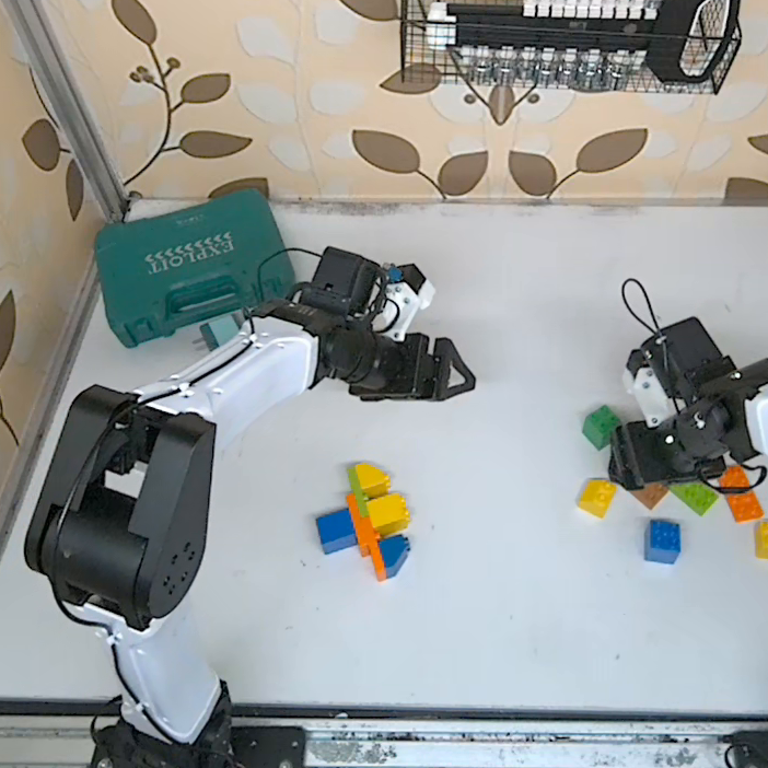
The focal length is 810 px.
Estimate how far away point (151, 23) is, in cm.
103.3
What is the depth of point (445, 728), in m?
0.787
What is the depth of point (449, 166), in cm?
120.8
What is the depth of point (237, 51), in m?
1.057
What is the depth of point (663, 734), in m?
0.781
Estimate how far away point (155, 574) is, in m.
0.481
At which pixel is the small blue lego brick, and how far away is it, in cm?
(337, 531), 88.4 cm
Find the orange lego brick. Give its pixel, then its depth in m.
(370, 539), 0.872 m
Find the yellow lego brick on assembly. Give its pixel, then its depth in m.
(390, 513), 0.896 m
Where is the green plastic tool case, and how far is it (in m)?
(165, 275), 1.089 m
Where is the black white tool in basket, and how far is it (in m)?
(565, 35), 0.861 m
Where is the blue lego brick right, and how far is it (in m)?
(661, 537), 0.864 m
